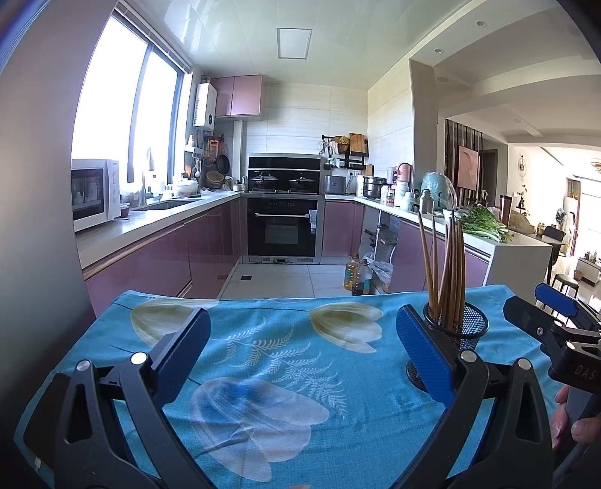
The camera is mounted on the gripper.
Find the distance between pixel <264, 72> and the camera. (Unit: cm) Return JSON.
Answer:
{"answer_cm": 218.2}
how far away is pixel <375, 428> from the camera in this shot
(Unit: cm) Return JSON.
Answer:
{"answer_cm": 17.5}
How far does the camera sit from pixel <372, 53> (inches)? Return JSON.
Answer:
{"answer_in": 63.7}
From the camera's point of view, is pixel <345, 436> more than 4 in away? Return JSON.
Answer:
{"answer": true}
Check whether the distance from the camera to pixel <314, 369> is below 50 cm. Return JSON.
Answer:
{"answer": true}
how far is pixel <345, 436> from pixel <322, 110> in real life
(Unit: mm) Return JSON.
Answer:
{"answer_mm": 3170}
